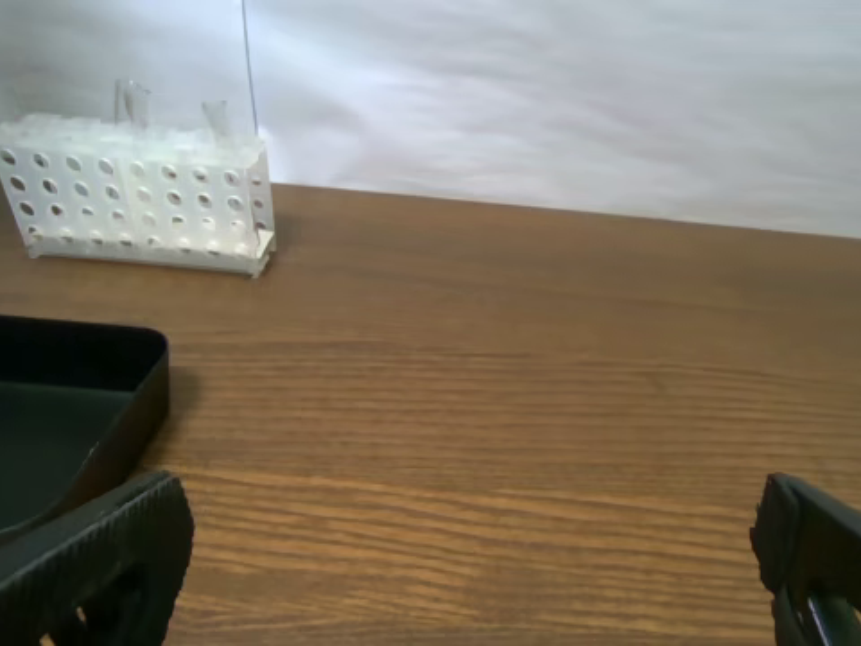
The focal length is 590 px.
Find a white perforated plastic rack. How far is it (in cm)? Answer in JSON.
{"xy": [124, 194], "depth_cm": 42.5}
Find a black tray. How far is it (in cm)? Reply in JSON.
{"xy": [33, 395], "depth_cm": 33.2}
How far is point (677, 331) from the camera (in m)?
0.459
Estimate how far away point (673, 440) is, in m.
0.357
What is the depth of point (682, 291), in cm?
51.2
